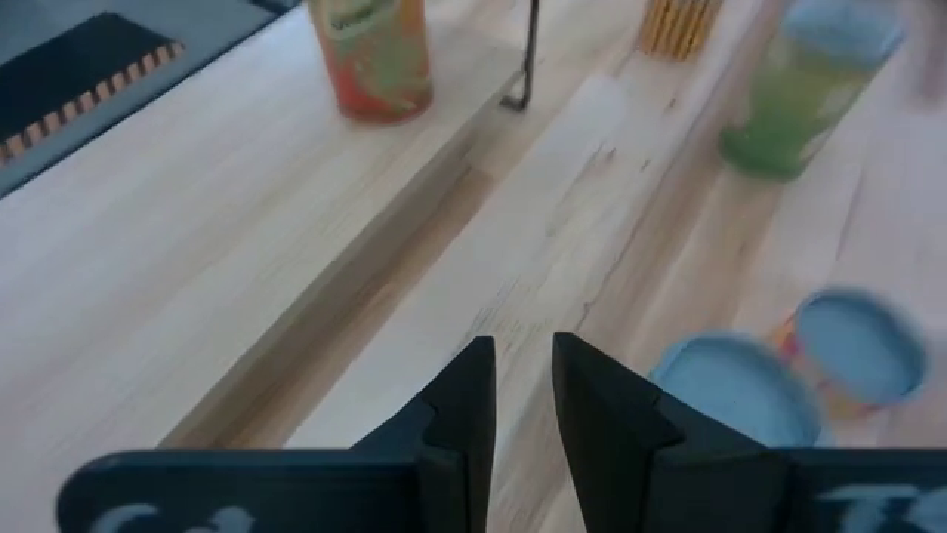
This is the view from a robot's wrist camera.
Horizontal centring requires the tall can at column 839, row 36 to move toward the left.
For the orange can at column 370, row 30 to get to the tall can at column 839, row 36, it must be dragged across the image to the right.
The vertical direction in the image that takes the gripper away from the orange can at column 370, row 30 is down.
